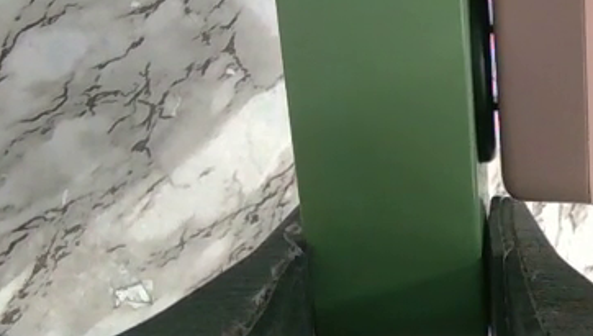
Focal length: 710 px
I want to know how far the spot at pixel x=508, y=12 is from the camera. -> The camera is 9.8 cm from the spot at pixel x=508, y=12.
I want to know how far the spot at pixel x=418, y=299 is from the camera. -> The camera is 11.8 cm from the spot at pixel x=418, y=299.
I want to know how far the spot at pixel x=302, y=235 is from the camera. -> The camera is 11.9 cm from the spot at pixel x=302, y=235.
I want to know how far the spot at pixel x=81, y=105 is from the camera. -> The camera is 20.9 cm from the spot at pixel x=81, y=105.
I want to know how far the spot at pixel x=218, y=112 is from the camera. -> The camera is 23.2 cm from the spot at pixel x=218, y=112.
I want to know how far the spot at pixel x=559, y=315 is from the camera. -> The camera is 8.1 cm from the spot at pixel x=559, y=315.
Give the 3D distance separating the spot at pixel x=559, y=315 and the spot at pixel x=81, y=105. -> Straight line: 15.9 cm.
